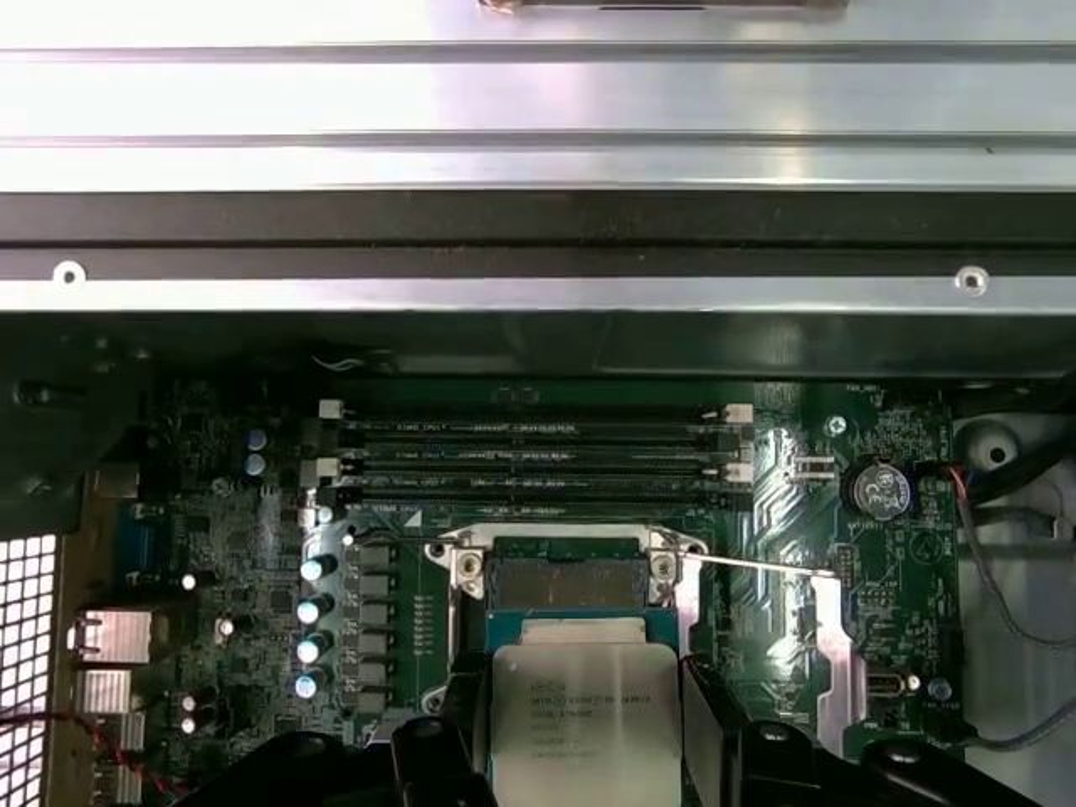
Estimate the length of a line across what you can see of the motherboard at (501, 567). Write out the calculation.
True span ≈ 30.3 cm
Edges: (117, 584), (954, 548)
Span in the image = √((954 − 117)² + (584 − 548)²) = 838 px
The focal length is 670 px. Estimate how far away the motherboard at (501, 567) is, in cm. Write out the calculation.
Depth = focal length × true span / span in the image = 670 × 30.3 / 838 = 24.2 cm
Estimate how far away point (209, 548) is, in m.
0.247
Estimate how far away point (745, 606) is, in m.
0.241
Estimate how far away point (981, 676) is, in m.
0.249
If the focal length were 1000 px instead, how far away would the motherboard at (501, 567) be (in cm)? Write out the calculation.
Depth = focal length × true span / span in the image = 1000 × 30.3 / 838 = 36.2 cm
